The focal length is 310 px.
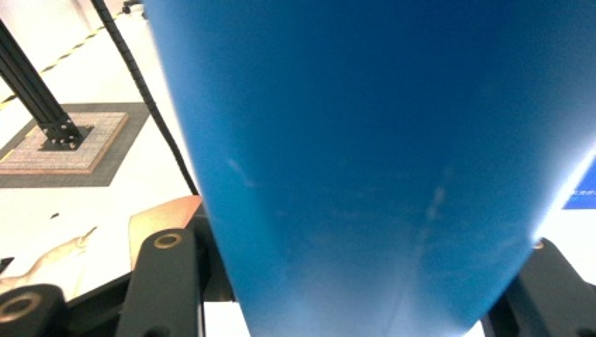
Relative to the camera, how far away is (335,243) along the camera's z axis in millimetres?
55

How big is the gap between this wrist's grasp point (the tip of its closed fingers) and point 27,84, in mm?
784

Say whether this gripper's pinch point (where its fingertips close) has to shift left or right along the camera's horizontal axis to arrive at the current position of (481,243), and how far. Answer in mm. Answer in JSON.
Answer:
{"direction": "right", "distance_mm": 24}

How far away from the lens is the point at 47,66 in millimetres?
972

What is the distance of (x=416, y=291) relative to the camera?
63 mm

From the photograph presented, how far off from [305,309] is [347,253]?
0.023 meters

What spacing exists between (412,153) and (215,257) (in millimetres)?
59

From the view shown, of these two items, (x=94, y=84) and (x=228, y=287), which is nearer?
(x=228, y=287)

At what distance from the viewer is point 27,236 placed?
1.899 feet

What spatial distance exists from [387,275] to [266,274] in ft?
0.080

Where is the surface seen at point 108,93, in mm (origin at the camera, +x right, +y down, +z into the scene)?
(-573, -232, 925)

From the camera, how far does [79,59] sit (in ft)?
3.533

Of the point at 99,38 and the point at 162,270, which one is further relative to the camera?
the point at 99,38

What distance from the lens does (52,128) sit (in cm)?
69.1

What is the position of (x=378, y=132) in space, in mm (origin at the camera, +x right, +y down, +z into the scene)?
(11, -5, 41)

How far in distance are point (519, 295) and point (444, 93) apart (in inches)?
2.06

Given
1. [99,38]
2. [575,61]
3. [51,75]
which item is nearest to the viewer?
[575,61]

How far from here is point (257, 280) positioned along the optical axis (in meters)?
0.066

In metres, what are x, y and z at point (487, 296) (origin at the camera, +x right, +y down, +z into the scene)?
(0.042, 0.028, 0.066)

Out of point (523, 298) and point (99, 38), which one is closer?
point (523, 298)

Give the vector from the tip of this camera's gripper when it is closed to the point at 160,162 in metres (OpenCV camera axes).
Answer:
(-0.330, -0.025, 0.607)

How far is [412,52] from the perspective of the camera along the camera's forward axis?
0.117 feet

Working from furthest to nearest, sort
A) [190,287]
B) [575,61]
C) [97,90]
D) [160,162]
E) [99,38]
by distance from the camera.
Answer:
[99,38]
[97,90]
[160,162]
[190,287]
[575,61]

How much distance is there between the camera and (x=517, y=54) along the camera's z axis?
0.035 metres

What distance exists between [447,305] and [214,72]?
2.65 inches

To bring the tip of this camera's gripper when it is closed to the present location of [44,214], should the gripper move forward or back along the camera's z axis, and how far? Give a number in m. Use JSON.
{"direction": "forward", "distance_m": 0.503}

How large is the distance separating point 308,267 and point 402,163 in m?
0.029
